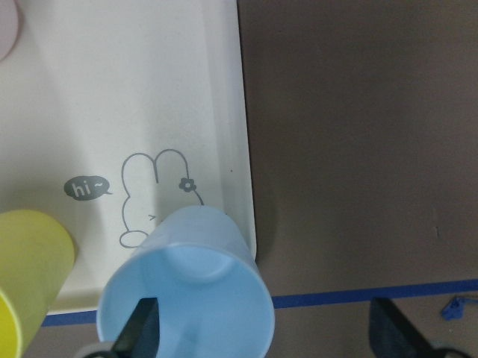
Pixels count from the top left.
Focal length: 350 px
Prompt: Estimate the left/right move needed to align the gripper with the tray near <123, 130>.
1: right 8.4 centimetres
2: left 8.4 centimetres
Response: 2

Prompt: Is the cup near <37, 251> inside 6.5 centimetres of the manipulator's finger tips?
1: No
2: Yes
Response: 1

Prompt: How far ahead along the tool axis is the tray from the TCP?
1: 5.9 centimetres
2: 3.6 centimetres
3: 15.8 centimetres
4: 9.6 centimetres
Response: 1

